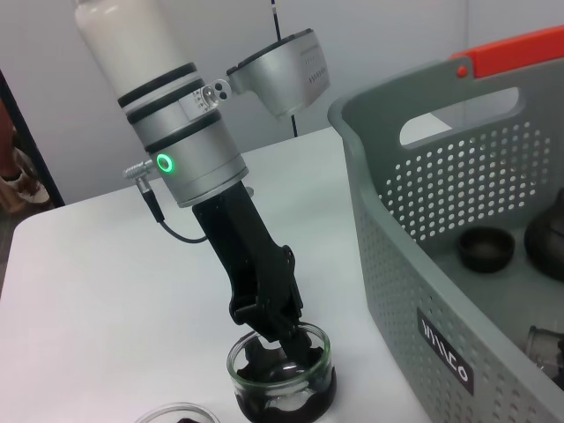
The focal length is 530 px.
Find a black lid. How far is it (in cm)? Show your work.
Position in the image: (486, 249)
Edges: (485, 226), (485, 272)
Size in the image = 272 - 226 = 46 px
Real size ≈ 4.4 cm
Depth = focal length × real size / size in the image = 530 × 4.4 / 46 = 50.7 cm
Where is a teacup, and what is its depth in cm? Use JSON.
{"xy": [282, 374], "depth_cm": 39.2}
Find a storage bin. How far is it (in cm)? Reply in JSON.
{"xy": [423, 256], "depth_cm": 28.9}
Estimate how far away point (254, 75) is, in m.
0.331
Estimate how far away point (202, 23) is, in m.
0.740
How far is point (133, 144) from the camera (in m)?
0.810
